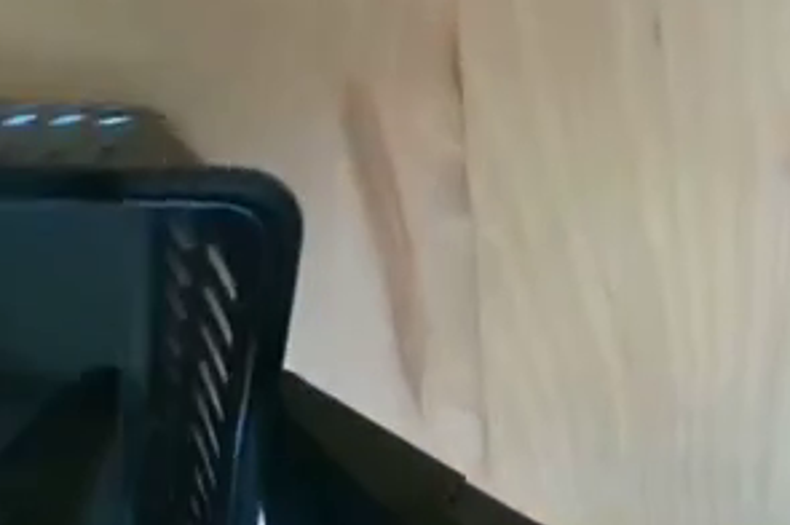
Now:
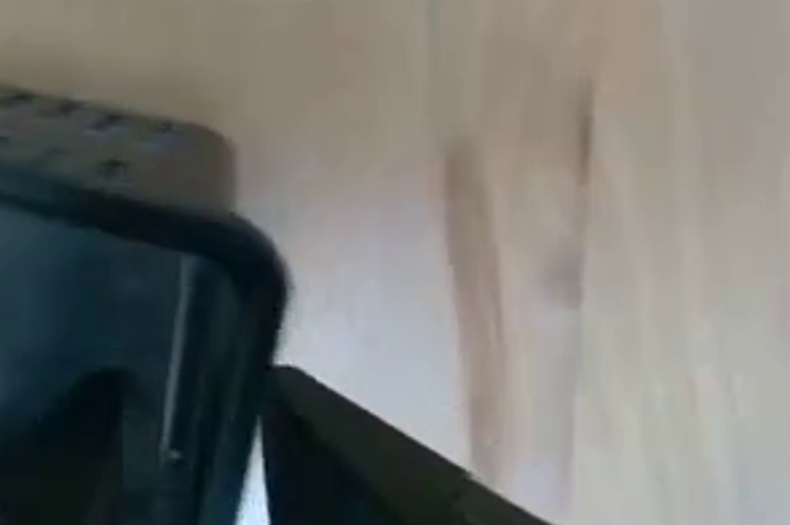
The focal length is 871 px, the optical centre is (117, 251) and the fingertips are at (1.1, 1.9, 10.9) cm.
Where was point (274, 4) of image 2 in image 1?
out of view
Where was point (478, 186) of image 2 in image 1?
[372, 117]
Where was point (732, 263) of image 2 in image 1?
[591, 160]
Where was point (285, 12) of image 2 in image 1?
out of view
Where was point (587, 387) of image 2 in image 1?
[487, 281]
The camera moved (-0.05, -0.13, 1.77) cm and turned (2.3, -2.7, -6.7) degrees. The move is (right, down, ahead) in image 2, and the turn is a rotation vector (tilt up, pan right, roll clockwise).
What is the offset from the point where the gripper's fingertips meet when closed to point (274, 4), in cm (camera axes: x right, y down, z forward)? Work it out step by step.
Same point in image 1: out of view, so can't triangulate
Estimated depth ≈ 11.5 cm
Right of the camera = (x - centre x) * depth / focal length = (274 - 117) * 11.5 / 871 = 2.1 cm
Down from the camera = (y - centre y) * depth / focal length = (4 - 251) * 11.5 / 871 = -3.3 cm
Offset = (right, down, depth) - fingertips = (2.1, -3.3, 11.5) - (1.1, 1.9, 10.9) = (1.0, -5.2, 0.6) cm
Would closing now pinch that exact spot? no
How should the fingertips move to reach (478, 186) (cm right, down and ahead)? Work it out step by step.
Same point in image 1: (372, 117)
Lens distortion: small
Corrected for the turn = (372, 117) rotated by (-2.3, 2.7, 6.7) degrees = (428, 184)
Parallax in x = 428 - 478 = -50 px
Pixels from centre = 428 - 117 = 311 px
Depth = (focal length * move right - pixels from centre * move ahead) / parallax = (871 * (-0.05) - 311 * 1.77) / (-50) = (-43.55 - 550.47) / (-50) = -594.02 / (-50) = 11.9 cm
Right of the camera = (x - centre x) * depth / focal length = (478 - 117) * 11.9 / 871 = 4.9 cm
Down from the camera = (y - centre y) * depth / focal length = (186 - 251) * 11.9 / 871 = -0.9 cm
Offset = (right, down, depth) - fingertips = (4.9, -0.9, 11.9) - (1.1, 1.9, 10.9) = (3.8, -2.8, 1.0) cm
Would closing now pinch that exact spot? no
